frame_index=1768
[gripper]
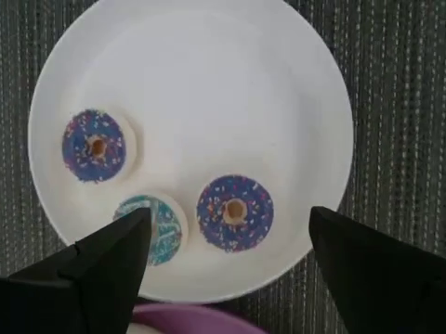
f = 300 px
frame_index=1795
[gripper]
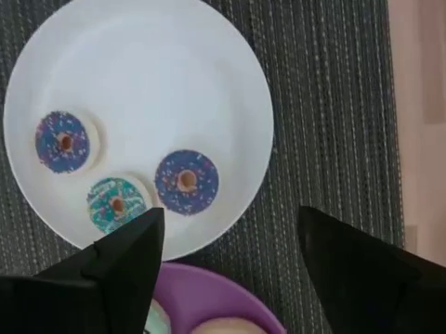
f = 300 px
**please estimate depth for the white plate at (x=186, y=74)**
around 22.5 centimetres

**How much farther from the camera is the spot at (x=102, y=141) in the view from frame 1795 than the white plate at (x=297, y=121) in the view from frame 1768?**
3.9 centimetres

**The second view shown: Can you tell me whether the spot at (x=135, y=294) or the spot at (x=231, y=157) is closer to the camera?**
the spot at (x=135, y=294)

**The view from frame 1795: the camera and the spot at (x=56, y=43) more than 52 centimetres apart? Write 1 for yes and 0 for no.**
0

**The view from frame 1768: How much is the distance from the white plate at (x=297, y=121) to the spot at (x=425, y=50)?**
around 8.7 centimetres

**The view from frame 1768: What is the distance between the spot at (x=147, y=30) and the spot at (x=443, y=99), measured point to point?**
around 18.8 centimetres

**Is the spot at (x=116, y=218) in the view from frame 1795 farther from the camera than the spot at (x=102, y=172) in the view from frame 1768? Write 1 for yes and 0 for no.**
1

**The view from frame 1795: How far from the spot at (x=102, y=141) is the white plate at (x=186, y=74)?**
around 8.2 centimetres

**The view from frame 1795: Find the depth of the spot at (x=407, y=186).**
around 22.8 centimetres

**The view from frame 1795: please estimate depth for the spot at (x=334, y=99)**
around 22.6 centimetres

